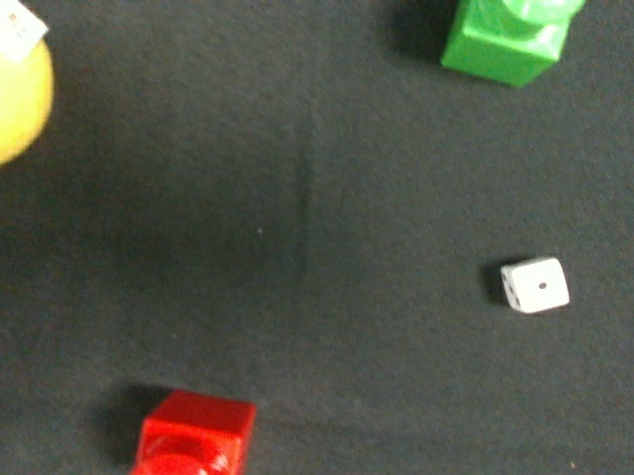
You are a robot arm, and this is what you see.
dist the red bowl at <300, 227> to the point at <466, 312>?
The camera can't see the red bowl from here.

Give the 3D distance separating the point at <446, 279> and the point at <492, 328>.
2.5 cm

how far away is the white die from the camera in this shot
20.9 cm

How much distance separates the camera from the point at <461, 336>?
22.6 cm

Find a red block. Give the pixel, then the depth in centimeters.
<194, 436>, 19.1 cm

